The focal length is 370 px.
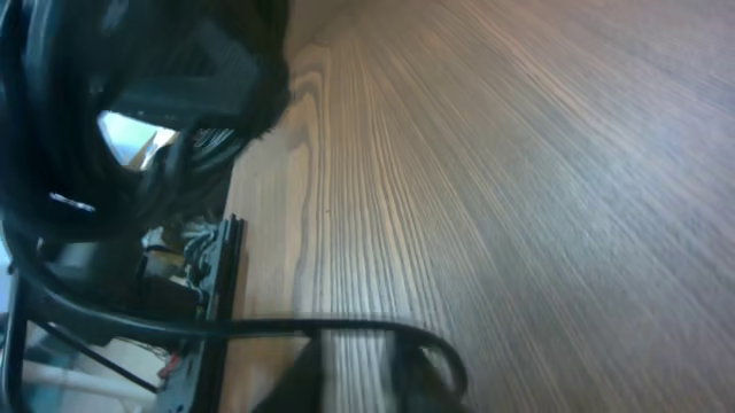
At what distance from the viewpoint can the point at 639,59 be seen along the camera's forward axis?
0.223 m

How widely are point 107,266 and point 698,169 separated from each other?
0.399 metres

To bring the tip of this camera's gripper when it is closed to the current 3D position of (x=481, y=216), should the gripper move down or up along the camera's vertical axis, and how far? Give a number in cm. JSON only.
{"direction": "up", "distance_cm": 2.8}

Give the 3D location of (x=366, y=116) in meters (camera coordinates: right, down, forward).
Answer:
(0.003, -0.098, 0.411)

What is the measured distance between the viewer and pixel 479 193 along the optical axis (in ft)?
0.828

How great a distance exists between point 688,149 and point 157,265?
42.1 centimetres

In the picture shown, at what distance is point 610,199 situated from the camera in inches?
7.57

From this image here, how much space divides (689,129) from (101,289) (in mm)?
403

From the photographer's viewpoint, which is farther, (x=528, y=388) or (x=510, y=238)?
(x=510, y=238)

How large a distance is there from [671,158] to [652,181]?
1.5 cm

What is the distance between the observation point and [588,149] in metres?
0.215

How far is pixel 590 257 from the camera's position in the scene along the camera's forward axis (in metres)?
0.184

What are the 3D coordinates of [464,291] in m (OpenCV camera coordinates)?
(0.060, 0.052, 0.221)

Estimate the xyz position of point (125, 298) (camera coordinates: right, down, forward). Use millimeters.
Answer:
(-205, 80, 318)

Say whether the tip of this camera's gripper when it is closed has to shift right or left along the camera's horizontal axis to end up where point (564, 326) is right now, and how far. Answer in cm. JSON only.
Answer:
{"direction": "right", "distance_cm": 9.6}

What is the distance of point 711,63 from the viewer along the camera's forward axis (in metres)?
0.194

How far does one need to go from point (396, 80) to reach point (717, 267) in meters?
0.324

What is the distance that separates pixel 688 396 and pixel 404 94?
1.042 ft

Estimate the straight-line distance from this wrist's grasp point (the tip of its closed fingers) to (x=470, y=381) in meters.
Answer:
0.125

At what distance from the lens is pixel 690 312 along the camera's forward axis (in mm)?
149

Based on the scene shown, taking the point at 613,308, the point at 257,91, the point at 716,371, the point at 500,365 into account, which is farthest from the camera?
the point at 500,365

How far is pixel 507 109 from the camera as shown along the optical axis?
0.903 feet

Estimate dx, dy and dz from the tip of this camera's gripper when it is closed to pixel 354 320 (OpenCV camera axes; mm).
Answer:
(-7, 49, 174)

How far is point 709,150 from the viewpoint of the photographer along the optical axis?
174 millimetres

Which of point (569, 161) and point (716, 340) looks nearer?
point (716, 340)

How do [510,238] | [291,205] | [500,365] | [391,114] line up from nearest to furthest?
[500,365], [510,238], [391,114], [291,205]
